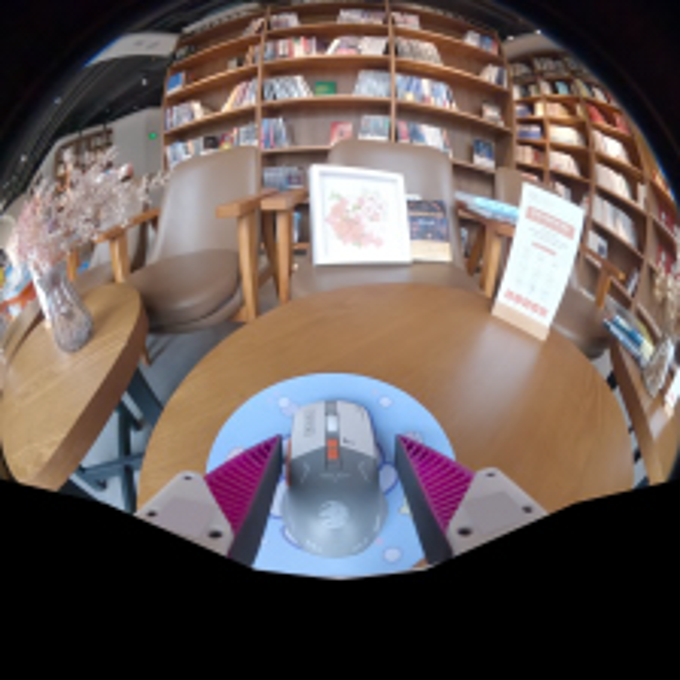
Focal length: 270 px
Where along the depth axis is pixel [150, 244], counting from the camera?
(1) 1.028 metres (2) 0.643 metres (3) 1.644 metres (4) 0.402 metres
1
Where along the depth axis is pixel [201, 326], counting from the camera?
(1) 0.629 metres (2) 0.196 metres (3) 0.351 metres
1
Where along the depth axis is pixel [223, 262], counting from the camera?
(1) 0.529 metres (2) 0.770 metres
2
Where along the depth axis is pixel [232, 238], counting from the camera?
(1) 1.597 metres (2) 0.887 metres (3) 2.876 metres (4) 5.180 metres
2
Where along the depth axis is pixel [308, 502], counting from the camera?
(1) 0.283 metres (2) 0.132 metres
2
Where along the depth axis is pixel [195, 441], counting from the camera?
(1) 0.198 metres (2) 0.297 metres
1
